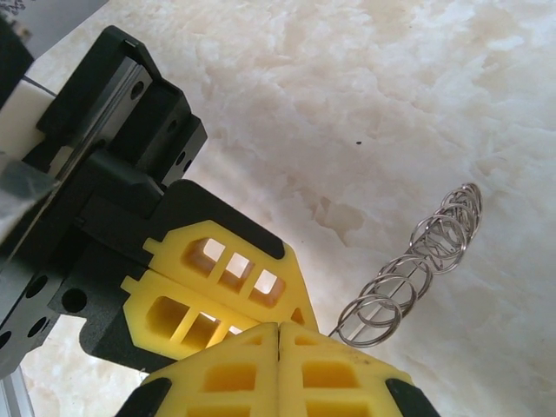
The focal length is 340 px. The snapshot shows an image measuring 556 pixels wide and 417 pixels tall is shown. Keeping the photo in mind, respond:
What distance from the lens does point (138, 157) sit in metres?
0.111

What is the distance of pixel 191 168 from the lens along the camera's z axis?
325 millimetres

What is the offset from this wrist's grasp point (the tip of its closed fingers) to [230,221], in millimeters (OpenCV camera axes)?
(-14, -33, 5)

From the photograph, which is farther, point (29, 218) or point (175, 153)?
point (175, 153)

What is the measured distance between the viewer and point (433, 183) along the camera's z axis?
0.250 m

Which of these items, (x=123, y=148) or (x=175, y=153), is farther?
(x=175, y=153)

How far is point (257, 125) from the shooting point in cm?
32.3

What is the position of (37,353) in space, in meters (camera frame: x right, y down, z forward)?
(-0.205, 0.120, 0.288)

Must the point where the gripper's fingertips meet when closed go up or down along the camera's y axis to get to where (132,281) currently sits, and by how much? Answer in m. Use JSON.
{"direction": "up", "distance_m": 0.017}

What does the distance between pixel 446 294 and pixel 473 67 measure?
0.192 meters

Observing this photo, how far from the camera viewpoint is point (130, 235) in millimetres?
89

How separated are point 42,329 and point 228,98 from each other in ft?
0.953

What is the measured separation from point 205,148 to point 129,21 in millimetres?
286

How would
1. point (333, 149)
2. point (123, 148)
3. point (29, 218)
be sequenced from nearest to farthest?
point (29, 218) → point (123, 148) → point (333, 149)

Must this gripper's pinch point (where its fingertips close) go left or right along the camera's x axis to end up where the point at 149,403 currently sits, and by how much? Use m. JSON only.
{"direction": "left", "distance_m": 0.023}

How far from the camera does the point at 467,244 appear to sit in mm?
224

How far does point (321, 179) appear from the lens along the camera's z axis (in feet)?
0.914

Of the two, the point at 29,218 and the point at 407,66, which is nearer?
the point at 29,218

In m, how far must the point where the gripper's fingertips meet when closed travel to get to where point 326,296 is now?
0.151

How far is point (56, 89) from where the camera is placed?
0.455 metres

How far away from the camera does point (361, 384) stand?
0.208 feet

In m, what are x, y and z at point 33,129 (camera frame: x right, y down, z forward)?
(-0.063, -0.021, 0.086)

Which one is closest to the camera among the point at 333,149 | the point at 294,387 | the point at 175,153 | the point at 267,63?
the point at 294,387

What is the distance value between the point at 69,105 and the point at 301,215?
198mm

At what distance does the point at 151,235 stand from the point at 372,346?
0.176 metres

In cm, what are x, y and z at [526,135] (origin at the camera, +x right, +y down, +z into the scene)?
(18.0, -5.6, 24.5)

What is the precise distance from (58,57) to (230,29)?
0.913 feet
